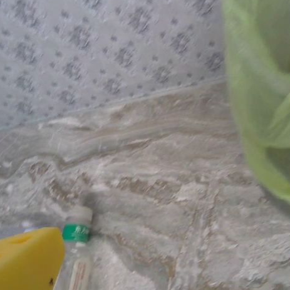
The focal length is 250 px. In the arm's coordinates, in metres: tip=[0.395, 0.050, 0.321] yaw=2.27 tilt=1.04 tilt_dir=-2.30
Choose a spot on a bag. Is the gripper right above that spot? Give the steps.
Bag: pixel (278, 119)
Spot straight below the gripper: (234, 285)
Gap right in the picture: about 0.053 m
Gap up in the picture: about 0.068 m
Picture right, in the arm's axes = (cos(yaw), sin(yaw)) = (cos(2.27), sin(2.27)) = (-0.644, 0.765)
Picture up, in the arm's axes = (-sin(yaw), cos(yaw)) = (-0.765, -0.644)
Move = gap right * picture right + gap up * picture up = 0.053 * (-0.644, 0.765) + 0.068 * (-0.765, -0.644) = (-0.086, -0.003) m
Goal = tip + move = (0.395, 0.050) + (-0.086, -0.003) = (0.309, 0.047) m
Length of the move = sqrt((-0.086)^2 + (-0.003)^2) = 0.086 m
Lined up (within 0.02 m)? 0.086 >= 0.02, so no
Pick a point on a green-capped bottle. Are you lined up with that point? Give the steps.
Green-capped bottle: pixel (75, 245)
Spot straight below the gripper: (234, 285)
Gap right in the picture: about -0.234 m
Gap up in the picture: about 0.059 m
Picture right, in the arm's axes = (cos(yaw), sin(yaw)) = (cos(2.27), sin(2.27)) = (-0.644, 0.765)
Picture up, in the arm's axes = (-sin(yaw), cos(yaw)) = (-0.765, -0.644)
Move = gap right * picture right + gap up * picture up = -0.234 * (-0.644, 0.765) + 0.059 * (-0.765, -0.644) = (0.106, -0.217) m
Goal = tip + move = (0.395, 0.050) + (0.106, -0.217) = (0.501, -0.167) m
Length of the move = sqrt(0.106^2 + (-0.217)^2) = 0.242 m
Lined up (within 0.02 m)? 0.242 >= 0.02, so no
